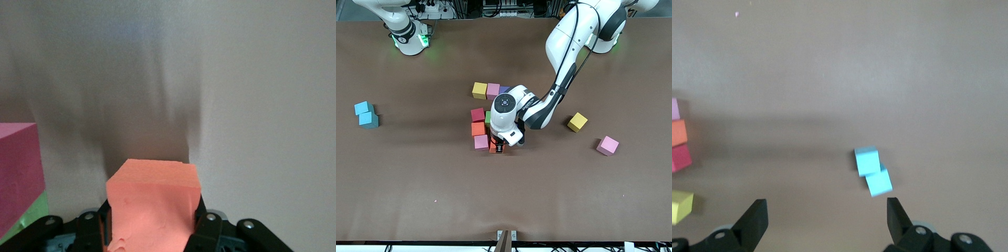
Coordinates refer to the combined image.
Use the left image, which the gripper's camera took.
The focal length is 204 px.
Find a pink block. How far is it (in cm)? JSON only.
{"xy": [18, 168], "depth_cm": 13.8}
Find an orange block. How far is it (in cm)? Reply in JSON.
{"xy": [154, 203], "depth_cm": 12.9}
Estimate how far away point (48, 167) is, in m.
0.171
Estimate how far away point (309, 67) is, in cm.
17.6
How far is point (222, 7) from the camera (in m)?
0.156
